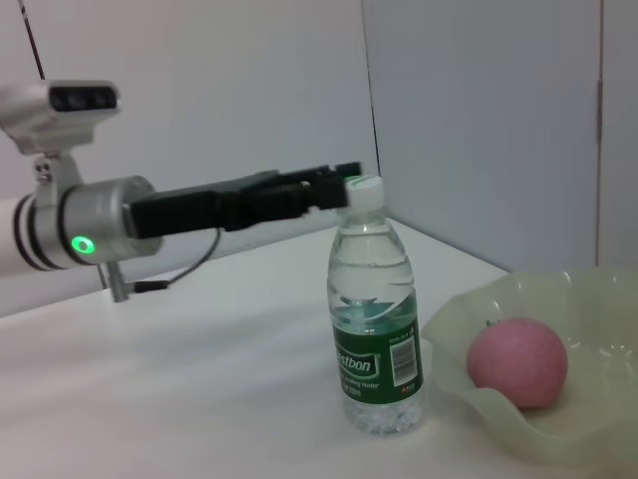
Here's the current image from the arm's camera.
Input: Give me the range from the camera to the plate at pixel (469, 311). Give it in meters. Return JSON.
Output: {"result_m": 0.478}
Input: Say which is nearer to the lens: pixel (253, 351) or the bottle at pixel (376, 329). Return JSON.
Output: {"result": "bottle at pixel (376, 329)"}
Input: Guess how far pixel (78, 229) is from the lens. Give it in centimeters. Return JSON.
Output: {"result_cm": 40.5}
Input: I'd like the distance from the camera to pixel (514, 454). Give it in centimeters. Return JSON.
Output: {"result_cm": 39.5}
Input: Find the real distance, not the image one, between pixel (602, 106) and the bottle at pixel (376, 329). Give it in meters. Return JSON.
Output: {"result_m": 0.263}
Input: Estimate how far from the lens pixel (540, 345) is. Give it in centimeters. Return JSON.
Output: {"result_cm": 40.8}
